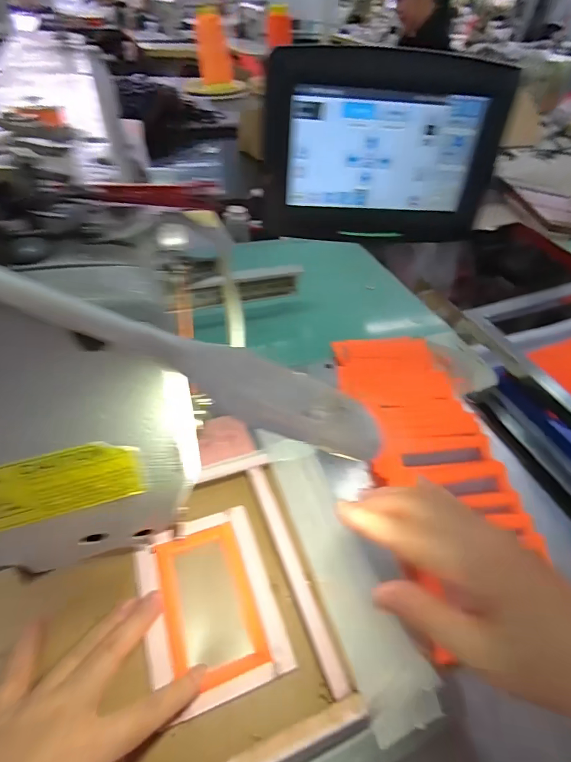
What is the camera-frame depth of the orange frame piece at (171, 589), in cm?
29.0
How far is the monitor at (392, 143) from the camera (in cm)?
33.0
